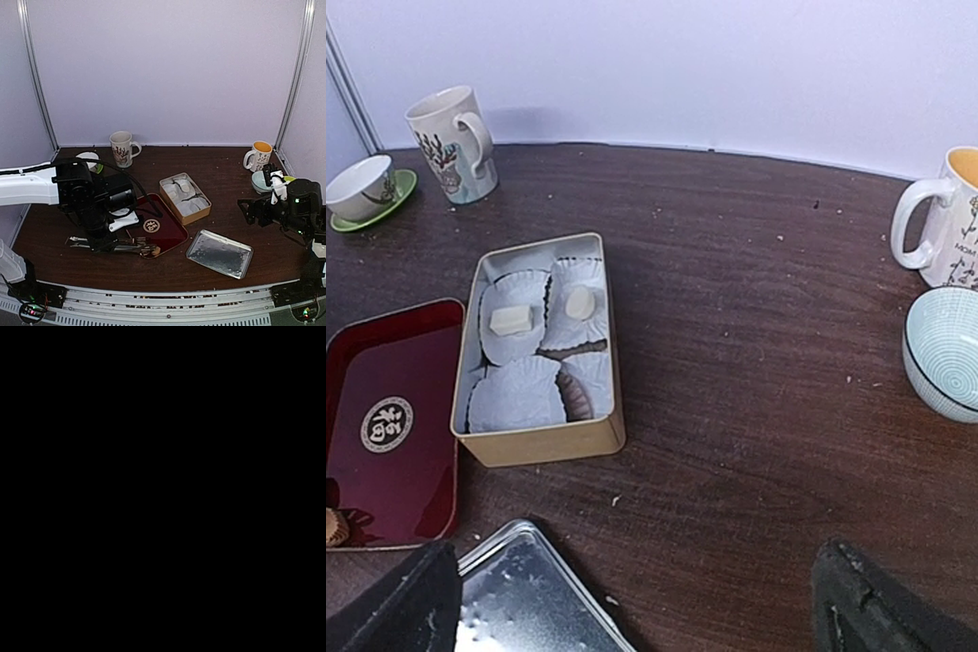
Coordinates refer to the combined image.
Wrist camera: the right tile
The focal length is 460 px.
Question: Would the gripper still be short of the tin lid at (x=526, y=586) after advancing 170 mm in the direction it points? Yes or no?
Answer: no

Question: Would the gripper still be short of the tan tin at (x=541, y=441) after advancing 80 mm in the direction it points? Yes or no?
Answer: yes

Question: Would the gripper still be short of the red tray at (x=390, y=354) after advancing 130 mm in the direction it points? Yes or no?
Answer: yes

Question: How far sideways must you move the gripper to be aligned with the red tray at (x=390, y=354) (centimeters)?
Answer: left by 23.4 cm

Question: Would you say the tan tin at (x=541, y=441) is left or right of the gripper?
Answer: left

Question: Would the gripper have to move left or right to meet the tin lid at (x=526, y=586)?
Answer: left

